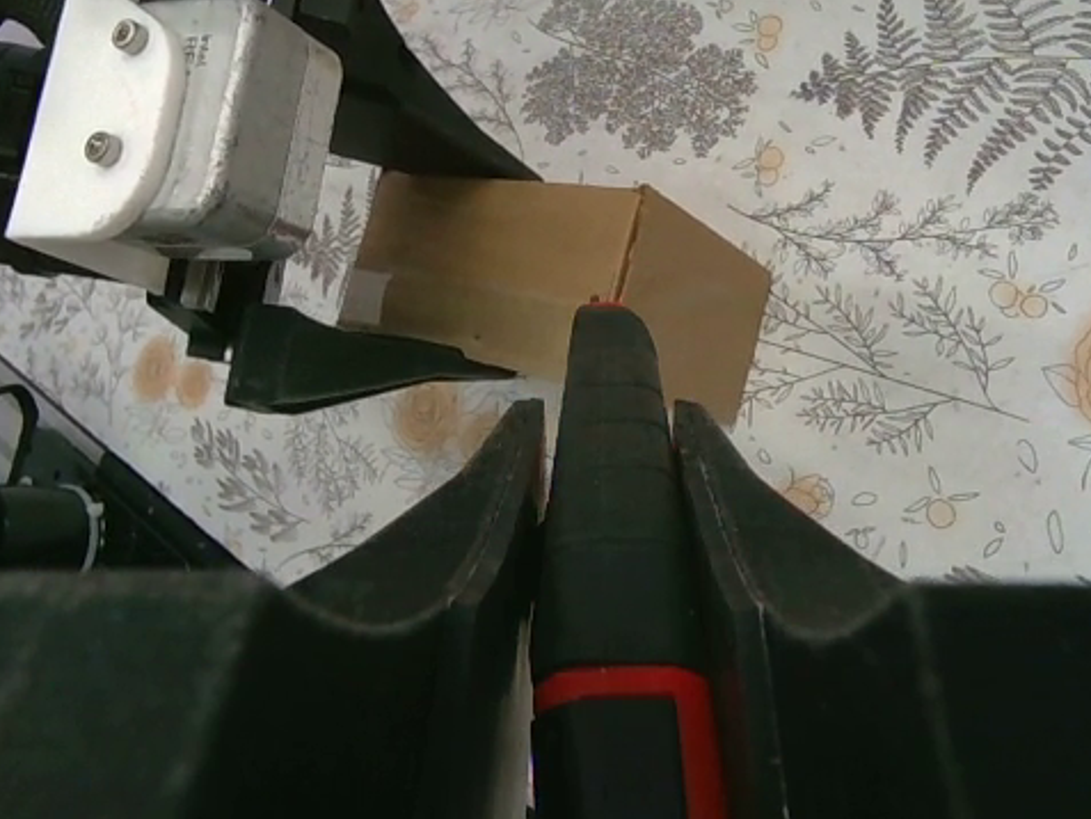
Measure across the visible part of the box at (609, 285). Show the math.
Actual size ≈ 14.5 cm
Opposite edges: (369, 227), (760, 323)
Size in the image = √((760 − 369)² + (323 − 227)²) = 403 px
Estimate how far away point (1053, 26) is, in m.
0.32
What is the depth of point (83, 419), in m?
0.55
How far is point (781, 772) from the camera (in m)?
0.06
